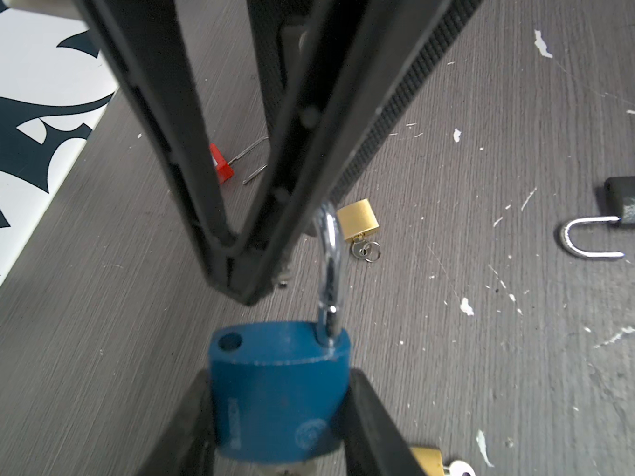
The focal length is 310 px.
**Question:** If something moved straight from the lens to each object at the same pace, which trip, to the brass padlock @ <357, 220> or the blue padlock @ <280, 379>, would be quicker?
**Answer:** the blue padlock

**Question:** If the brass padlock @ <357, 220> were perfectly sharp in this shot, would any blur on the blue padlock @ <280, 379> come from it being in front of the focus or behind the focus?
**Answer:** in front of the focus

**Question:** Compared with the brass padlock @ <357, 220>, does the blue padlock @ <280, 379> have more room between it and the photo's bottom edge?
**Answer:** no

